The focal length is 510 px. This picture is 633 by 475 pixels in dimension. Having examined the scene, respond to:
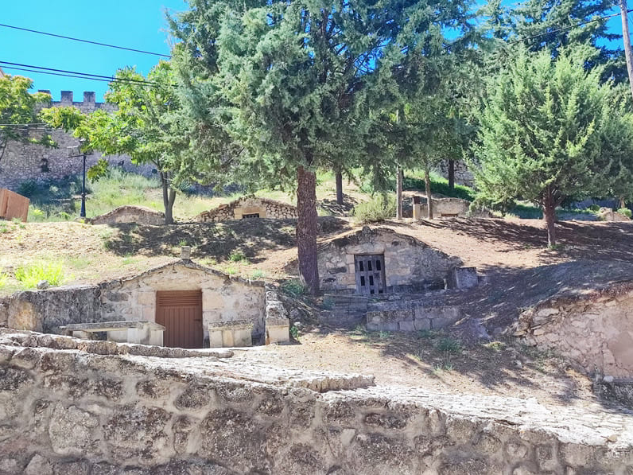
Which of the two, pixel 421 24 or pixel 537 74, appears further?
pixel 537 74

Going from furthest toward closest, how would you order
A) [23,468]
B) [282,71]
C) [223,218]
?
[223,218], [282,71], [23,468]

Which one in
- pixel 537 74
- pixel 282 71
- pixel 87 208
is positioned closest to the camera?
pixel 282 71

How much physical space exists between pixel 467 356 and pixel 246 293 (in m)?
4.71

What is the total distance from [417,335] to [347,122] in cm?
473

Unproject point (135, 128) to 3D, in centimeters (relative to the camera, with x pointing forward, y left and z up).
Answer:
(2019, 716, 431)

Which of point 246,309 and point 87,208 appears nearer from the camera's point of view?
point 246,309

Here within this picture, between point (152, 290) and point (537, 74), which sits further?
point (537, 74)

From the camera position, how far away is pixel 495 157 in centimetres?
1484

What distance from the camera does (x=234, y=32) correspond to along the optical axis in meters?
10.8

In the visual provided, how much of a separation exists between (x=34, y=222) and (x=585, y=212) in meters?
24.5

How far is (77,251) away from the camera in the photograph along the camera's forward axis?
16.1m

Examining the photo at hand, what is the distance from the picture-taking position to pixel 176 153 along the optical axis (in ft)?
43.0

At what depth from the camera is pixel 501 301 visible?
1002 centimetres

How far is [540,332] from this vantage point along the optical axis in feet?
27.6

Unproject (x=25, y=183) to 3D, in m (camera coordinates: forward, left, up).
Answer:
(35.12, 20.08, 3.72)

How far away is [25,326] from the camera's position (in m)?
7.23

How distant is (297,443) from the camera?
280cm

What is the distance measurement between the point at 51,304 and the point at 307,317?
4.61 meters

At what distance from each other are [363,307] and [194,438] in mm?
8926

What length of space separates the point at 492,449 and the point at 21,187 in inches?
1495

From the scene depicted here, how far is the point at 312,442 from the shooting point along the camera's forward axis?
9.32 ft

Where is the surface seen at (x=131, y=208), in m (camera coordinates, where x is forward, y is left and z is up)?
(24.45, 8.87, 1.37)
